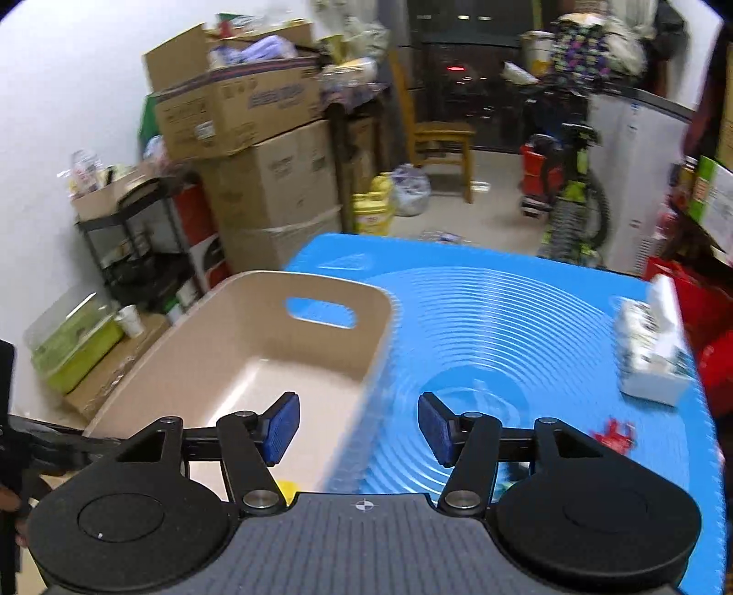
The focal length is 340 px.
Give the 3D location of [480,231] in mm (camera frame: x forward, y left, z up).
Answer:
(1601, -561, 451)

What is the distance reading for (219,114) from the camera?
66.5 centimetres

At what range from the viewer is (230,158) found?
835 millimetres

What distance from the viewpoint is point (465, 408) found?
0.356 m

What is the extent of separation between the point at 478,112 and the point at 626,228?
82.02 inches

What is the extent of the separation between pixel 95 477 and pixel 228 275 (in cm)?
124.8

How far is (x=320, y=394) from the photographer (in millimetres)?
381

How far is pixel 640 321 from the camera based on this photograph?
0.337 m

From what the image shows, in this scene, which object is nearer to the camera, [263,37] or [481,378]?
[481,378]

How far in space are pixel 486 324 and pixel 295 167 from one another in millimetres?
813

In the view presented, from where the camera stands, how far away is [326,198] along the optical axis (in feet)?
3.841

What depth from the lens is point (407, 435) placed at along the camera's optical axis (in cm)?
33.8

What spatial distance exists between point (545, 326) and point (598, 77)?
1241 mm

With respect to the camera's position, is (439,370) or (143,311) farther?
(143,311)

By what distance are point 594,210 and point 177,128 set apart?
159.2 cm

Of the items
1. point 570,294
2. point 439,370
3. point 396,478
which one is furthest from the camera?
point 570,294

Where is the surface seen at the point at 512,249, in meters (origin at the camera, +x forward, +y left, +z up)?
(1.441, -0.661, 0.330)

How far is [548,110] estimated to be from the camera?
40.35 inches

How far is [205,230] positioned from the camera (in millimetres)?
1039

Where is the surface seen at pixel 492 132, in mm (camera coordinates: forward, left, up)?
(2657, -1153, 1746)

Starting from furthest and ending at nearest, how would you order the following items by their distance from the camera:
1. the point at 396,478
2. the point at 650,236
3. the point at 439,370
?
the point at 650,236 → the point at 439,370 → the point at 396,478

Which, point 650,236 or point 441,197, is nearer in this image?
point 650,236

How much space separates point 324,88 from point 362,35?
0.666 meters
